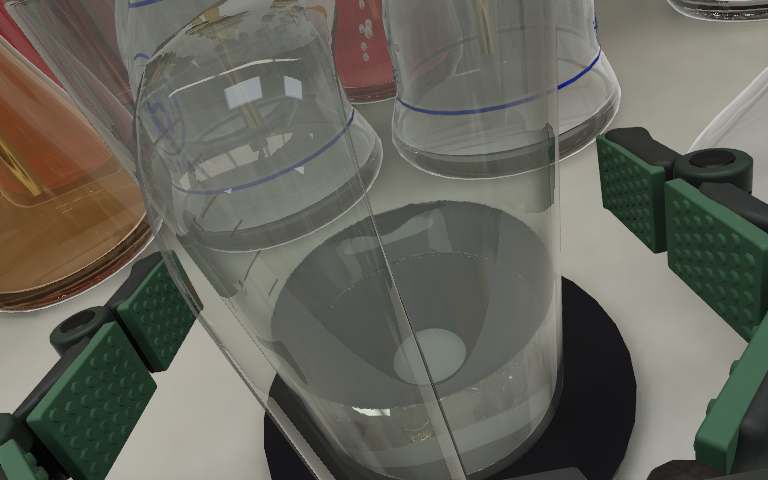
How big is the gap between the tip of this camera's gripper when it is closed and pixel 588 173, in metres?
0.18

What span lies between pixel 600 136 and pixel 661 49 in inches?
12.36

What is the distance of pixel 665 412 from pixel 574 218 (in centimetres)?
11.8

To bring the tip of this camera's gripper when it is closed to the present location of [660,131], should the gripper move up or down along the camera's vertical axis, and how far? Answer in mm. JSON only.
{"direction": "up", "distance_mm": 62}

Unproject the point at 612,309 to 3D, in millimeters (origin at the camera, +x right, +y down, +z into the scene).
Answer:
(98, 30, 224)

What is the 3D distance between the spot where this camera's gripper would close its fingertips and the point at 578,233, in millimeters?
139

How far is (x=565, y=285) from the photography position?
0.766 feet

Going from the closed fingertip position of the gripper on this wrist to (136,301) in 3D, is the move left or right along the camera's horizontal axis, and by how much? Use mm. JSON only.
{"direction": "left", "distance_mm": 70}

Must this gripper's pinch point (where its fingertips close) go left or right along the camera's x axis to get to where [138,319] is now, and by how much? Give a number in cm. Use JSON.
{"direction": "left", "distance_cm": 6.9}

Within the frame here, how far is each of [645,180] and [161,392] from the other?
9.34 inches

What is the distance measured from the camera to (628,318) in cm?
21.8

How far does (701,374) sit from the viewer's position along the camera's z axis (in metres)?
0.19

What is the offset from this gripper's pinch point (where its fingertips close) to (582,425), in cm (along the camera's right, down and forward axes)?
(7.0, 7.0, 1.5)

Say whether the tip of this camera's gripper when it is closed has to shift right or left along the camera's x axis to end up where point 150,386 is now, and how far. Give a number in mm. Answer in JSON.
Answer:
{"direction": "left", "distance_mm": 65}

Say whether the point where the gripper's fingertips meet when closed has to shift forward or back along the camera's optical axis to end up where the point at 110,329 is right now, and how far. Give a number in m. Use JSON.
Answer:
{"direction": "back", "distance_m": 0.035}

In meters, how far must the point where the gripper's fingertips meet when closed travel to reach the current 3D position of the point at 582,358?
0.10

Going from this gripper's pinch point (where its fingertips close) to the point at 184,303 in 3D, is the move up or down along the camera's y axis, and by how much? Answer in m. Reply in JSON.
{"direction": "down", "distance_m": 0.025}

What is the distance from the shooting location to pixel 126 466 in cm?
23.0

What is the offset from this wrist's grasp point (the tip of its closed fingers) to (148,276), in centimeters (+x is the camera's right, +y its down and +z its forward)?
(-7.1, 1.5, -1.2)

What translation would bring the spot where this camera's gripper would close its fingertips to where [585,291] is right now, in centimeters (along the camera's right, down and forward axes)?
(9.1, 2.7, 6.6)
